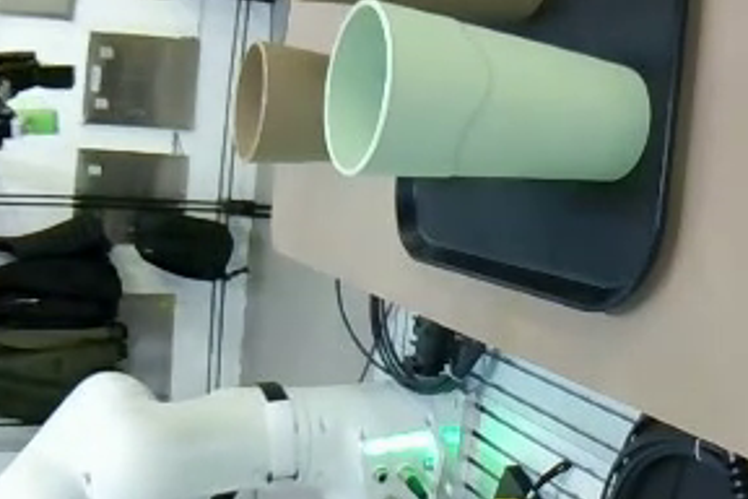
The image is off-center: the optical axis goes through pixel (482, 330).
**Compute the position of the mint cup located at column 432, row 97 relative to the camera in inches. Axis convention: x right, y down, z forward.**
-0.9, -4.4, 16.6

